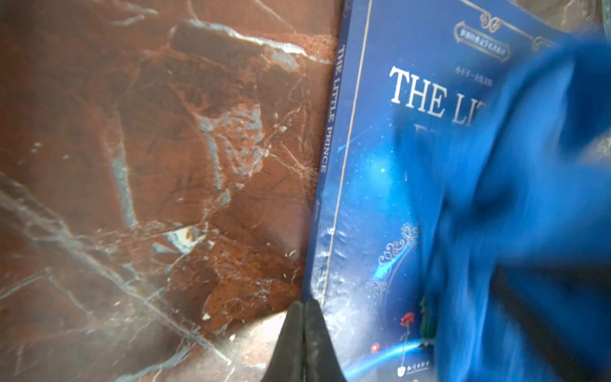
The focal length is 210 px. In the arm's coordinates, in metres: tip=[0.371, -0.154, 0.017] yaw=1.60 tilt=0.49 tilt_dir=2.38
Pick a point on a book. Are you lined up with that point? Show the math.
Book: at (423, 59)
Spot straight below the gripper: (298, 299)
Offset right in the picture ≈ 0.062 m
Offset up in the picture ≈ 0.107 m
Picture right, in the arm's axes = (cos(yaw), sin(yaw)) = (cos(1.60), sin(1.60)) = (-0.029, 1.000)
Picture up, in the arm's axes = (-sin(yaw), cos(yaw)) = (-1.000, -0.029)
Move = offset right × picture right + offset up × picture up = 0.062 × (-0.029, 1.000) + 0.107 × (-1.000, -0.029) = (-0.109, 0.059) m
Goal = tip + move = (0.371, -0.154) + (-0.109, 0.059) = (0.262, -0.095) m
Distance to move = √((-0.109)² + 0.059²) = 0.124 m
Lined up (within 0.02 m)? 0.124 ≥ 0.02, so no
